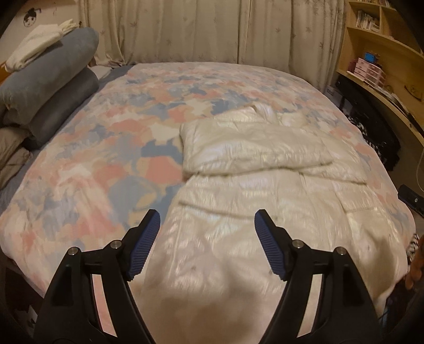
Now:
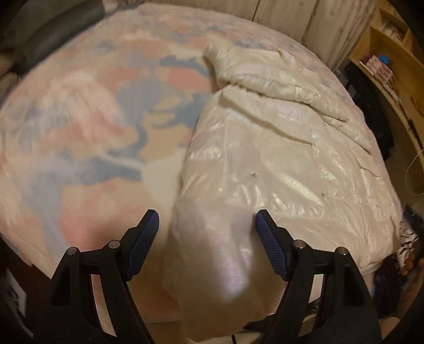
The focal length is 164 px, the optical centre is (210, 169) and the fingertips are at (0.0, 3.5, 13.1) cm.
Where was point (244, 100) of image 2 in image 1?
[199, 195]
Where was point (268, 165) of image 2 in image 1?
[217, 255]
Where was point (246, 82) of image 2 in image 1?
[206, 171]
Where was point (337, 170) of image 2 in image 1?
[306, 233]
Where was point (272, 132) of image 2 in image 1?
[229, 218]
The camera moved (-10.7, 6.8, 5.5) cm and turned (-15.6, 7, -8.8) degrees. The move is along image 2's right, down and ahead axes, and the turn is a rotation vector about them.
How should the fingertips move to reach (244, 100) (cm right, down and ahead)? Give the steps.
Match in image 1: (199, 195)
Lens distortion: small
With the camera's turn undone = (199, 195) rotated by (15.6, -7, 8.8) degrees = (178, 147)
Parallax in x = 178 - 244 = -66 px
Pixels from centre = 178 - 210 = -32 px
Depth = (focal length × move right - pixels from centre × move ahead) / parallax = (164 × (-10.7) - (-32) × 5.5) / (-66) = (-1754.8 - (-176)) / (-66) = -1578.8 / (-66) = 23.9 cm
Right of the camera ≈ 5.3 cm
Down from the camera ≈ -11.0 cm
From the fingertips = (right, down, depth) - fingertips = (5.3, -11.0, 23.9) - (0.0, 3.5, 13.1) = (5.3, -14.5, 10.8) cm
Is that point where the fingertips would close? no
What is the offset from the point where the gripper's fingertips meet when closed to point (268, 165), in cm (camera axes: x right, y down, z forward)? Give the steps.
Match in image 1: (217, 255)
Lens distortion: large, but it mostly cancels out here
With the camera's turn undone = (217, 255) rotated by (15.6, -7, 8.8) degrees = (188, 203)
Parallax in x = 188 - 268 = -80 px
Pixels from centre = 188 - 210 = -22 px
Depth = (focal length × move right - pixels from centre × move ahead) / parallax = (164 × (-10.7) - (-22) × 5.5) / (-80) = (-1754.8 - (-121)) / (-80) = -1633.8 / (-80) = 20.4 cm
Right of the camera ≈ 7.5 cm
Down from the camera ≈ -0.5 cm
From the fingertips = (right, down, depth) - fingertips = (7.5, -0.5, 20.4) - (0.0, 3.5, 13.1) = (7.5, -4.0, 7.3) cm
Is that point where the fingertips would close? no
